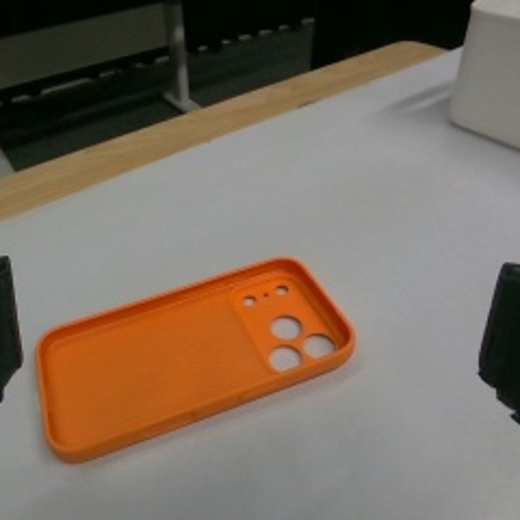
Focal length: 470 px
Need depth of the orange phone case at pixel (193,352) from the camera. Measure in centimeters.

24.2

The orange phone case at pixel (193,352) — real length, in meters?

0.155

